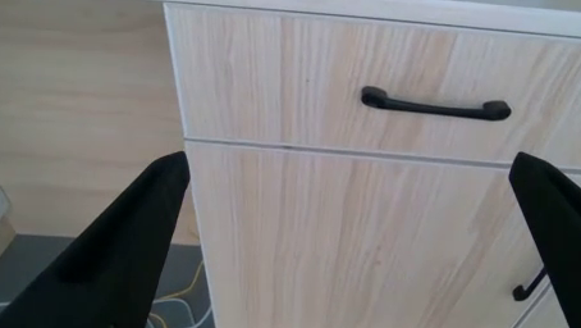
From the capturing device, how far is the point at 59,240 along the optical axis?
52.37 inches

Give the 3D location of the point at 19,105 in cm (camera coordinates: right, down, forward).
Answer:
(-61.9, -13.2, 104.8)

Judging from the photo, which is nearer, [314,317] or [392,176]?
[392,176]

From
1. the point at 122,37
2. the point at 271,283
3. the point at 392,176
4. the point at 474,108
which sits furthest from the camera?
the point at 122,37

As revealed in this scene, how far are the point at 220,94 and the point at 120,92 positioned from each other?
2.409ft

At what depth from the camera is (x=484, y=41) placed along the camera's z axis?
0.969ft

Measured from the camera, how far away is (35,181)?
1.210m

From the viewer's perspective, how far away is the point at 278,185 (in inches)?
16.07

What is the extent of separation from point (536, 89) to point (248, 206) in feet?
0.900

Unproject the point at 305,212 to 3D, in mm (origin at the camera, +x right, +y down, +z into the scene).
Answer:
(16, 49, 433)

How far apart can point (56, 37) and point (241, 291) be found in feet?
2.284

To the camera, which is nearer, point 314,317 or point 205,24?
point 205,24

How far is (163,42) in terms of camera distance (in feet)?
2.973

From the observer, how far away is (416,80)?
1.049 ft

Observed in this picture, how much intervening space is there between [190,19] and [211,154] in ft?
0.403

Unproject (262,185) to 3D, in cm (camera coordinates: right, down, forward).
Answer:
(-2.5, 2.1, 41.0)

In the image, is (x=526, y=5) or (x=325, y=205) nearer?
(x=526, y=5)

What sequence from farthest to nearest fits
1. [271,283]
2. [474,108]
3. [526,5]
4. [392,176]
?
[271,283] > [392,176] > [474,108] > [526,5]

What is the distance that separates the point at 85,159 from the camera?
44.94 inches

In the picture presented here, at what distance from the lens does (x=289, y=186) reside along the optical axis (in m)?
0.409

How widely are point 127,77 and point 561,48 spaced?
87.2cm

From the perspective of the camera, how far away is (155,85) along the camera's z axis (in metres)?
0.974

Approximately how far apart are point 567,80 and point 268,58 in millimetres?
222
